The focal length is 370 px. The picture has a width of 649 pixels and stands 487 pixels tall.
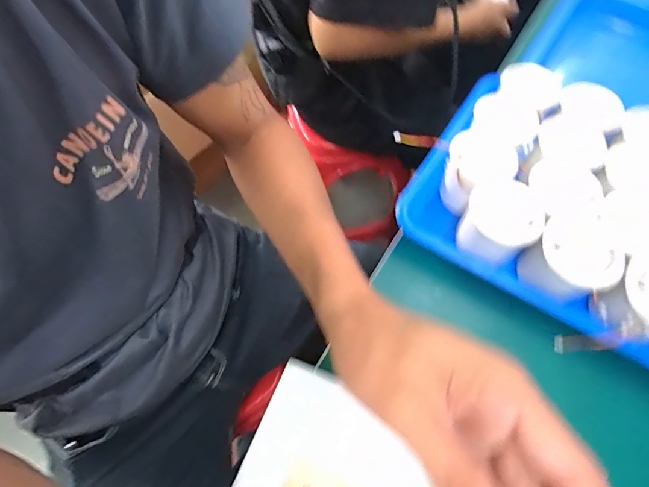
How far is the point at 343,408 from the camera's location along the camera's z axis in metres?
0.248

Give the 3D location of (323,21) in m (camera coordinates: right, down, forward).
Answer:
(-0.001, -0.282, 0.467)

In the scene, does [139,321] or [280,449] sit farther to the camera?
[139,321]

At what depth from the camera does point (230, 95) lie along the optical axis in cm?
29.1

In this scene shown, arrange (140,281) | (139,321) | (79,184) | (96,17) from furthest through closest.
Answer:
(139,321) → (140,281) → (79,184) → (96,17)

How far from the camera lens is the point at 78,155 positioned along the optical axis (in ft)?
0.744

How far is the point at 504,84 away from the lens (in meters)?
0.388

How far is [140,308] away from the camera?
0.353m

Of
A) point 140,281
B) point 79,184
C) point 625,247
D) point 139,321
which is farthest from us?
point 139,321

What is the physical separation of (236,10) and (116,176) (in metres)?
0.135

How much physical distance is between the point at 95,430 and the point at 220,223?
0.267 m

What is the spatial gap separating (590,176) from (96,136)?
376 mm

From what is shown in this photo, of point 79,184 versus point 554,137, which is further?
point 554,137

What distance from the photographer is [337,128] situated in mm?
741

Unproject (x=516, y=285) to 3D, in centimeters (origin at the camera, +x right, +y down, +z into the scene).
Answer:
(15.5, 3.4, 29.7)

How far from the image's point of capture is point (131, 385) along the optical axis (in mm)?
390

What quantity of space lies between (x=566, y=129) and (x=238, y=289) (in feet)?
1.285

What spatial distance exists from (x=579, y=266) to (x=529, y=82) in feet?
0.713

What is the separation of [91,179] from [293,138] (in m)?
0.171

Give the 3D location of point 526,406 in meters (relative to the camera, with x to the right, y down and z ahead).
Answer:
(0.086, 0.069, 0.155)

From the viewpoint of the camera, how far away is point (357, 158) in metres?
0.794

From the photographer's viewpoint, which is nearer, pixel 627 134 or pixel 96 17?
pixel 96 17

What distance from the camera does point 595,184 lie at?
31.0 cm
